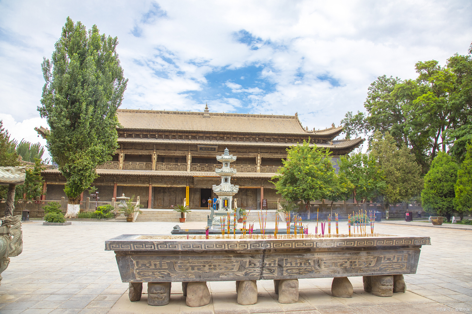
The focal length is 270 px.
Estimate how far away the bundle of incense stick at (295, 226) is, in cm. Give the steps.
Edges: (295, 214), (295, 237)
Physical size ≈ 33.9 cm
Size in pixels = 237 - 214 = 23 px
Depth = focal length · physical size / size in pixels = 270 · 33.9 / 23 = 398.0 cm
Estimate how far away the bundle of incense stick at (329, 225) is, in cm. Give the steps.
Edges: (329, 214), (329, 237)
Physical size ≈ 35.3 cm
Size in pixels = 237 - 214 = 23 px
Depth = focal length · physical size / size in pixels = 270 · 35.3 / 23 = 414.4 cm
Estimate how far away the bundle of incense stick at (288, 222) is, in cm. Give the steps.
Edges: (288, 211), (287, 234)
Physical size ≈ 36.2 cm
Size in pixels = √((288 - 287)² + (234 - 211)²) = 23 px
Depth = focal length · physical size / size in pixels = 270 · 36.2 / 23 = 425.0 cm
